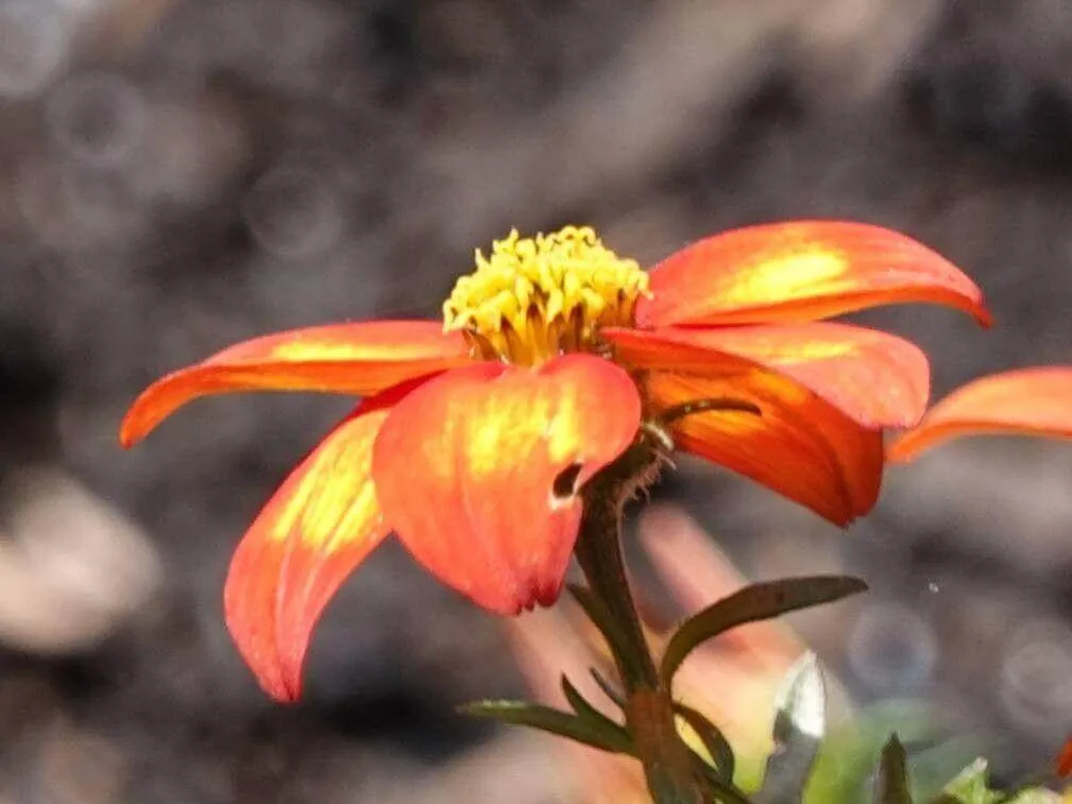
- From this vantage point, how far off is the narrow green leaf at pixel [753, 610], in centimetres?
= 8.9
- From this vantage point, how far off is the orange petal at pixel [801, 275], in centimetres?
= 9.3
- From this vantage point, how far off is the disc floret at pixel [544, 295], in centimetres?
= 10.0
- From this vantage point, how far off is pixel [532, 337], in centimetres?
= 9.9
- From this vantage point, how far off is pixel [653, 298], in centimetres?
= 9.9
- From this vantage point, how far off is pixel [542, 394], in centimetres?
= 8.3
